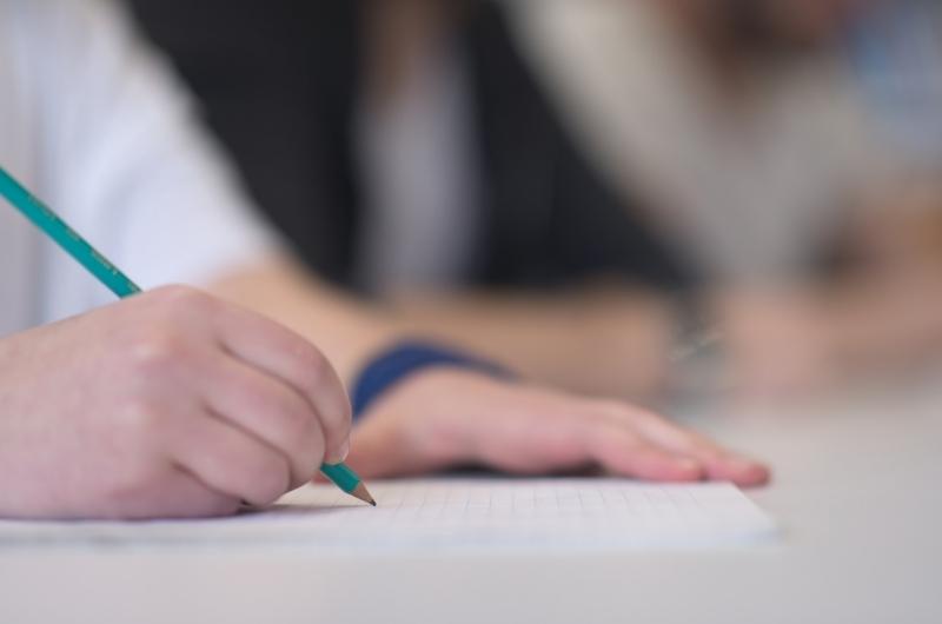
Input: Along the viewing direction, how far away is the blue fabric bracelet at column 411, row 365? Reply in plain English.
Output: 68.0 cm.
